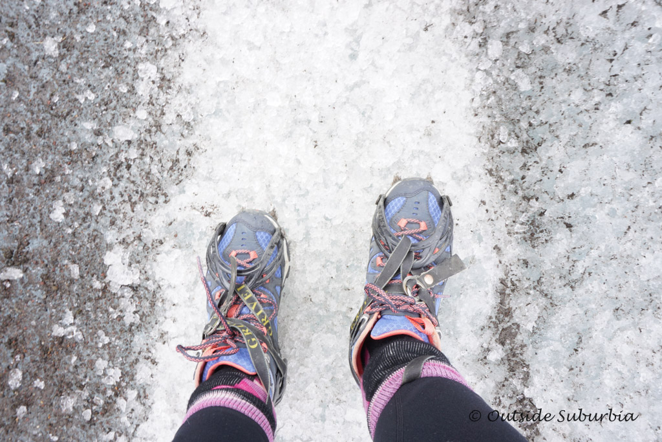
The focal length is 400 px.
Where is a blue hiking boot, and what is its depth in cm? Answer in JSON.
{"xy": [405, 268], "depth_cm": 50.1}
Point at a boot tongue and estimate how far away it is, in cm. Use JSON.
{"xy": [395, 328], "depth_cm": 46.2}
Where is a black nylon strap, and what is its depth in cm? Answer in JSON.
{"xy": [394, 263], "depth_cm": 49.4}
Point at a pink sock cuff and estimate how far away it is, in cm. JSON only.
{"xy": [396, 384], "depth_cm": 38.6}
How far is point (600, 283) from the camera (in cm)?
52.5
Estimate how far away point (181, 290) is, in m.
0.543
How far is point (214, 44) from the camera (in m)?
0.543
